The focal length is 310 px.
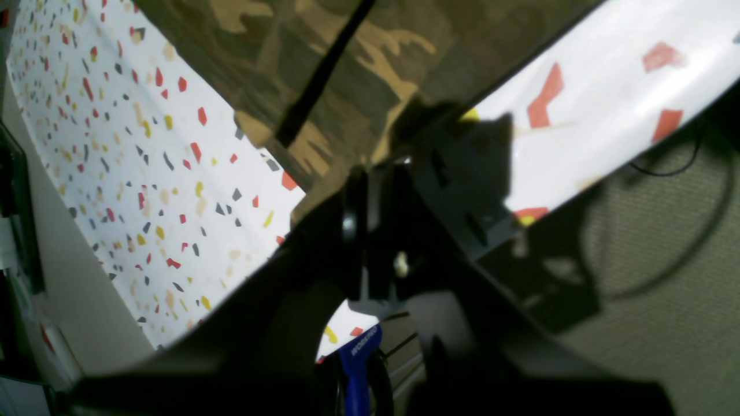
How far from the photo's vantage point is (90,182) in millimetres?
293

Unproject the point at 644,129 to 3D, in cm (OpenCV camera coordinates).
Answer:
(8.1, -2.5, 9.4)

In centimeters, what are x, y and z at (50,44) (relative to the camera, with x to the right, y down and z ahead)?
(-30.4, -15.6, 28.6)

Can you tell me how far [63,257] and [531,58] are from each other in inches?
20.67

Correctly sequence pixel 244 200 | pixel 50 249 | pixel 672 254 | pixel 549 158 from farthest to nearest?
pixel 672 254 → pixel 50 249 → pixel 244 200 → pixel 549 158

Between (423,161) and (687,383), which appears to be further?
(687,383)

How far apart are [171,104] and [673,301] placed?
1020 millimetres

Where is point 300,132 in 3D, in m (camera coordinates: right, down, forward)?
(-0.034, -0.036, 0.141)

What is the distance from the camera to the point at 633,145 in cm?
9.7

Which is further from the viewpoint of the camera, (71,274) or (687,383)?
(687,383)

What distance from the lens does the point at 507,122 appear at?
0.364ft

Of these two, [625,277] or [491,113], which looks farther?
[625,277]

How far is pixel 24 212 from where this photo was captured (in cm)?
40.8

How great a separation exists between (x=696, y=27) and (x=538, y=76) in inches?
1.56

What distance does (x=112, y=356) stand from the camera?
1.209 feet

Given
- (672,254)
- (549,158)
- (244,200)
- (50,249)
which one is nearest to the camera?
(549,158)

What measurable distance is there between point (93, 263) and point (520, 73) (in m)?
0.43

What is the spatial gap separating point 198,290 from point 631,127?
0.27m

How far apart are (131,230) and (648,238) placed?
95.4 cm

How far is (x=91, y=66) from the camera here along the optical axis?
0.823ft

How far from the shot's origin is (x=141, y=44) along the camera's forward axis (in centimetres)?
20.7

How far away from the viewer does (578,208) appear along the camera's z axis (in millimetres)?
775

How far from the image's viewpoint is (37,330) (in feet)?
1.77
